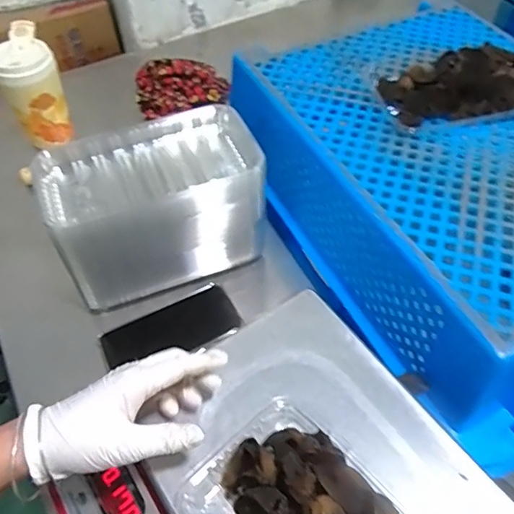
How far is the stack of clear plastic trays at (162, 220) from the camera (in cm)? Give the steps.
Endpoints: (45, 227), (265, 160)
True size ~ 27.9 cm
Apparent size = sqrt((265 - 45)**2 + (227 - 160)**2) = 230 px
Focal length ~ 500 px
Distance from the camera = focal length * true size / apparent size = 500 * 27.9 / 230 = 60.7 cm
